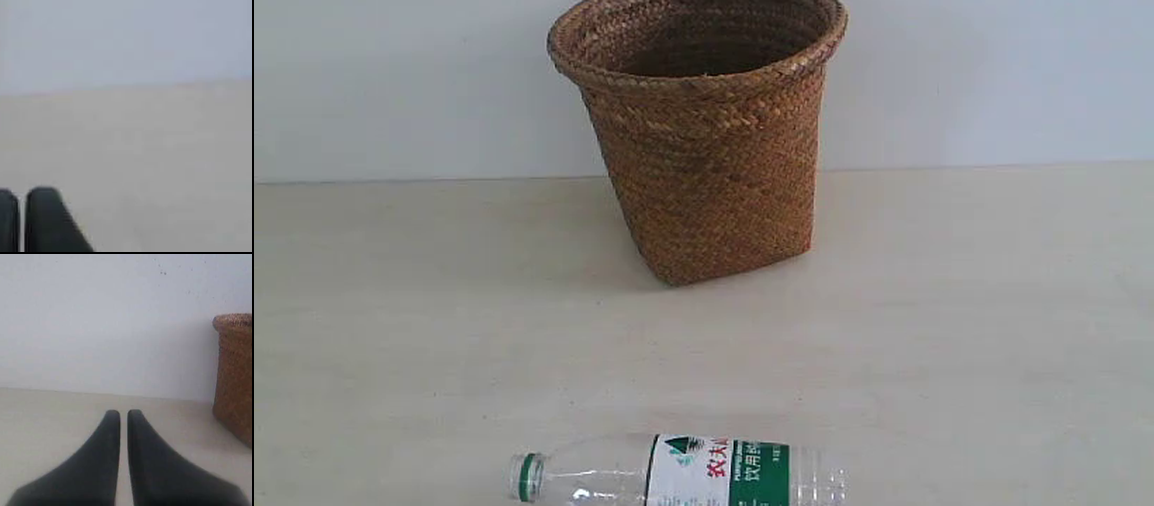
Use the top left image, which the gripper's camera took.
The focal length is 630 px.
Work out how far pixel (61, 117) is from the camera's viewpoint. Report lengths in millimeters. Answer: 647 mm.
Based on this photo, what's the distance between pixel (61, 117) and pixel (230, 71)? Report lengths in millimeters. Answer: Looks like 206 mm.
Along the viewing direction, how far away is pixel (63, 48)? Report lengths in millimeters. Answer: It's 666 mm away.
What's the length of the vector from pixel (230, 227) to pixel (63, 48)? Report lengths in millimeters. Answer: They're about 269 mm apart.
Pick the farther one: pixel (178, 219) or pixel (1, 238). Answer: Pixel (178, 219), by depth.
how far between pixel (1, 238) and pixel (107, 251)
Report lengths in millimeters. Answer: Best guess: 378 mm.
